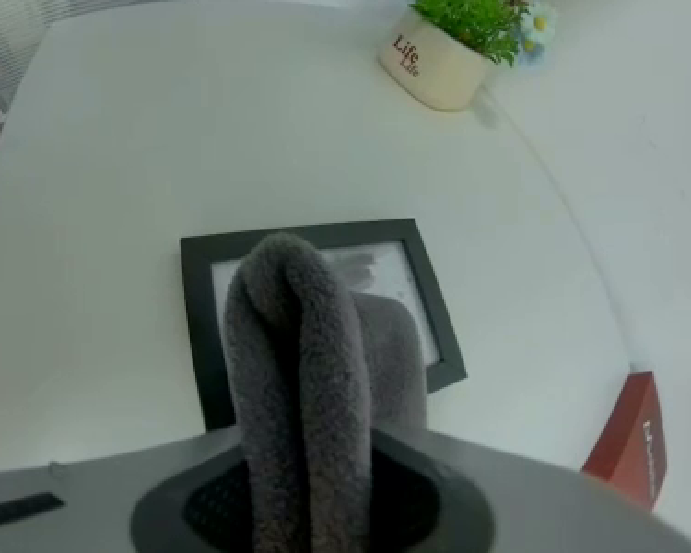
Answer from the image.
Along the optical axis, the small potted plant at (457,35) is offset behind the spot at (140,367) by 116 mm.
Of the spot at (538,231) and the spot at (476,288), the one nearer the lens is the spot at (476,288).
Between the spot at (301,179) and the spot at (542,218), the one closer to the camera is the spot at (301,179).
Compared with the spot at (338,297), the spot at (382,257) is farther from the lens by 116 mm.
